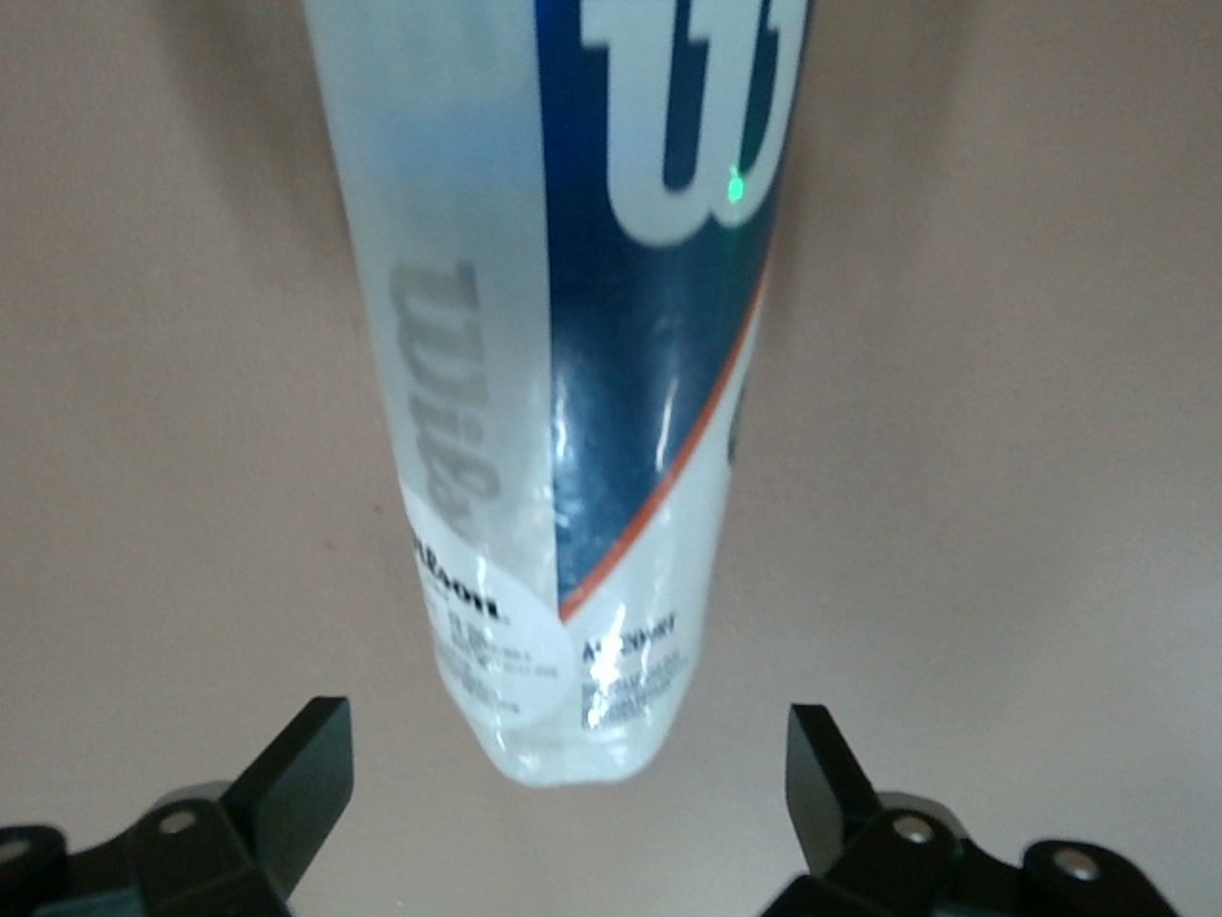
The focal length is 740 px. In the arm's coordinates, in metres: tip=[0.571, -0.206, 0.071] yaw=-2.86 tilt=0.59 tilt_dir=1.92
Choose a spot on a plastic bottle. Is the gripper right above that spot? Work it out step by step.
Plastic bottle: pixel (558, 163)
Going straight down, the gripper lands at: (570, 711)
Gap right in the image: about 0.007 m
Gap up in the image: about 0.124 m
Image right, in the arm's axes = (cos(yaw), sin(yaw)) = (cos(-2.86), sin(-2.86)) = (-0.961, -0.278)
Image up, in the arm's axes = (-sin(yaw), cos(yaw)) = (0.278, -0.961)
Move = gap right * image right + gap up * image up = 0.007 * (-0.961, -0.278) + 0.124 * (0.278, -0.961) = (0.028, -0.121) m
New position = tip + move = (0.571, -0.206) + (0.028, -0.121) = (0.599, -0.327) m
Length of the move = sqrt(0.028^2 + (-0.121)^2) = 0.124 m
Lined up (within 0.02 m)? 0.124 >= 0.02, so no
